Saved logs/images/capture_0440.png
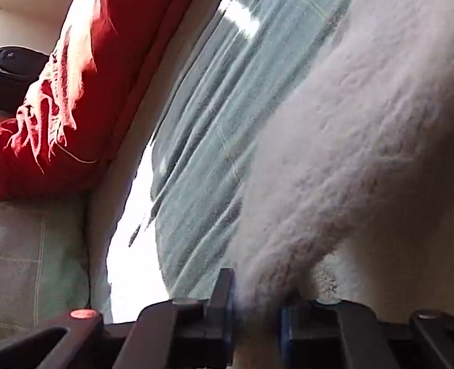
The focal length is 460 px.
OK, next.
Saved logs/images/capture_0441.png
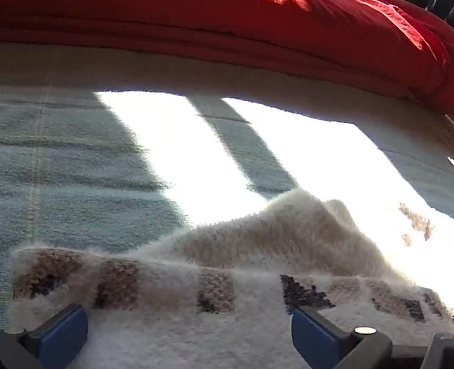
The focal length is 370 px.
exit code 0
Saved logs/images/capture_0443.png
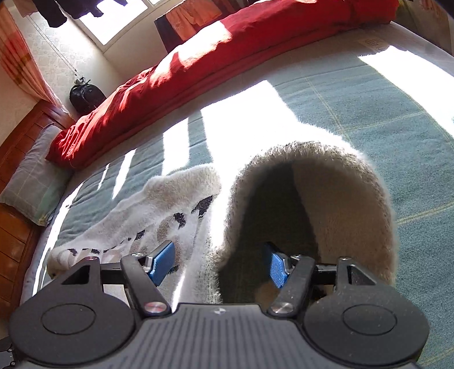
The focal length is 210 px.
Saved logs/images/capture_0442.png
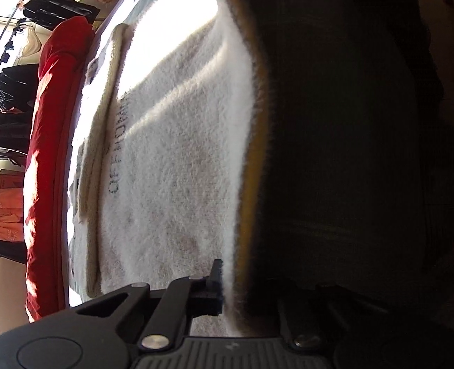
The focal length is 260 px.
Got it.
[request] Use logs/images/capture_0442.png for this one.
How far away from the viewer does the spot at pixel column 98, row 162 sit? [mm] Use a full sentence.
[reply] The distance between the lens and the spot at pixel column 98, row 162 is 362 millimeters.
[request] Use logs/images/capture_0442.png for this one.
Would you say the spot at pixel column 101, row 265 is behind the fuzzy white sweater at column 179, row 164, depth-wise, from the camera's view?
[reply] yes
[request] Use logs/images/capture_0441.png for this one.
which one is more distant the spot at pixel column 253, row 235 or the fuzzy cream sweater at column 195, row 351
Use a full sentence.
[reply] Between the fuzzy cream sweater at column 195, row 351 and the spot at pixel column 253, row 235, the one that lies farther from the camera is the spot at pixel column 253, row 235.
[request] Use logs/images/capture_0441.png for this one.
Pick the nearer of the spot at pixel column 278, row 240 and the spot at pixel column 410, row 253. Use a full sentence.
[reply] Looking at the spot at pixel column 278, row 240 and the spot at pixel column 410, row 253, the camera sits closer to the spot at pixel column 278, row 240.
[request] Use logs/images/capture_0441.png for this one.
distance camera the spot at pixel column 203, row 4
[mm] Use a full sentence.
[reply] Measured from the camera, the spot at pixel column 203, row 4 is 458 millimeters away.
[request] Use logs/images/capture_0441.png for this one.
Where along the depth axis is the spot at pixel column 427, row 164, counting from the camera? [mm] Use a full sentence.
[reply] The camera is separated from the spot at pixel column 427, row 164 by 495 millimeters.
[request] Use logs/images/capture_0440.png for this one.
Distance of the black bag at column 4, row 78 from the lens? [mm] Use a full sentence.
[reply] The black bag at column 4, row 78 has a depth from the camera of 1479 millimeters.
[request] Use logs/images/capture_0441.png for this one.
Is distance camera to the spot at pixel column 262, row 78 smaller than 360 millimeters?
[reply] no
